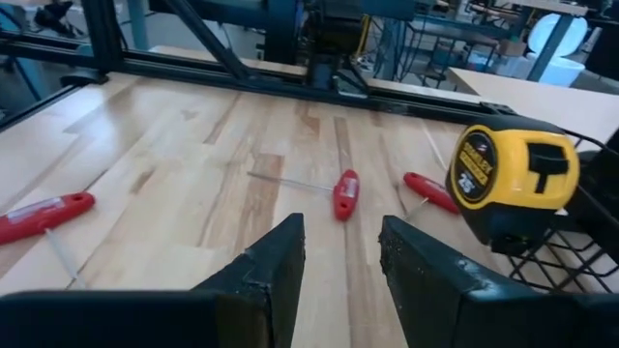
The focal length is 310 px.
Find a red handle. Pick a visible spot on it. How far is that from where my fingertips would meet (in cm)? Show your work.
Where the fingertips would meet: pixel (342, 228), depth ≈ 10.9 cm
Red handle: pixel (45, 214), depth ≈ 24.9 cm
Forward = object depth − fingertip depth = 24.9 − 10.9 = 14.0 cm
Right of the fingertips ≈ -22.5 cm
Down from the fingertips ≈ 1.3 cm
Total distance = √(forward² + right² + down²) = √(14.0² + (-22.5)² + 1.3²) = 26.5 cm
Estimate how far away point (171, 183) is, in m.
0.323
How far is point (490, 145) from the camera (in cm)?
20.9
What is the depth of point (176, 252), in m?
0.254
